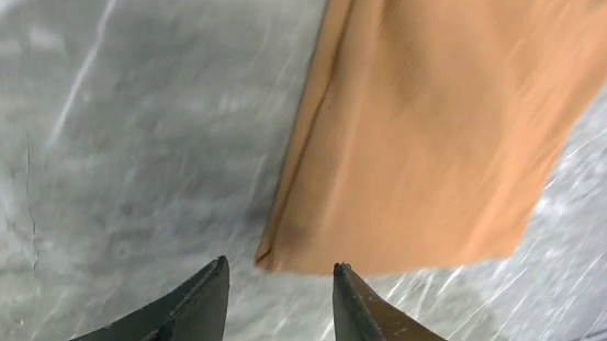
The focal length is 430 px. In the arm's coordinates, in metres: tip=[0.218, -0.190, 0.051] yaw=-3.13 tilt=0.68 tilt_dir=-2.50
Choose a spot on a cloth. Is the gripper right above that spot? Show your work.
Cloth: at (458, 66)
Going straight down, the gripper lands at: (228, 220)
Gap right in the picture ≈ 0.106 m
Gap up in the picture ≈ 0.057 m
Picture right, in the arm's axes = (cos(yaw), sin(yaw)) = (cos(-3.13), sin(-3.13)) = (-1.000, -0.012)
Picture up, in the arm's axes = (-sin(yaw), cos(yaw)) = (0.012, -1.000)
Move = gap right * picture right + gap up * picture up = 0.106 * (-1.000, -0.012) + 0.057 * (0.012, -1.000) = (-0.105, -0.058) m
Target = tip + move = (0.218, -0.190) + (-0.105, -0.058) = (0.113, -0.248) m
Distance to move = sqrt((-0.105)^2 + (-0.058)^2) = 0.120 m
Lined up (within 0.02 m)? 0.120 >= 0.02, so no
